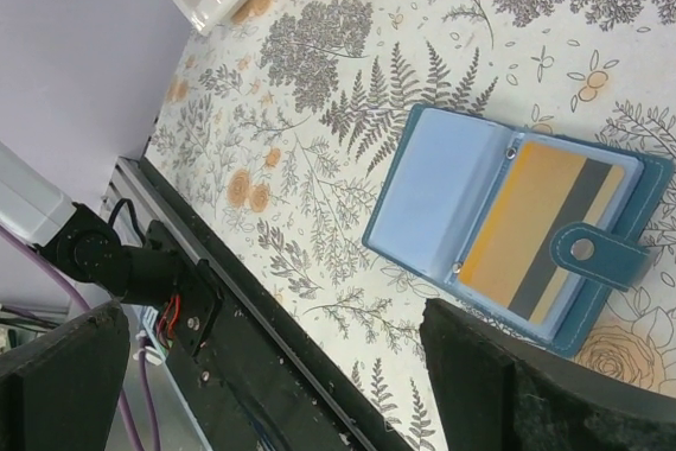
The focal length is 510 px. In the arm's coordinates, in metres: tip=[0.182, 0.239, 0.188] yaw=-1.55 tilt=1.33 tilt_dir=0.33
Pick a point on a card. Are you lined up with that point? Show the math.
Card: pixel (560, 186)
Spot straight below the gripper: (558, 349)
Gap right in the image ≈ 0.020 m
Gap up in the image ≈ 0.079 m
Image right, in the arm's axes = (cos(yaw), sin(yaw)) = (cos(-1.55), sin(-1.55)) = (0.021, -1.000)
Image up, in the arm's axes = (-sin(yaw), cos(yaw)) = (1.000, 0.021)
Move = gap right * image right + gap up * image up = 0.020 * (0.021, -1.000) + 0.079 * (1.000, 0.021) = (0.079, -0.018) m
New position = tip + move = (0.182, 0.239) + (0.079, -0.018) = (0.261, 0.221) m
Length of the move = sqrt(0.079^2 + (-0.018)^2) = 0.081 m
Lined up (within 0.02 m)? 0.081 >= 0.02, so no
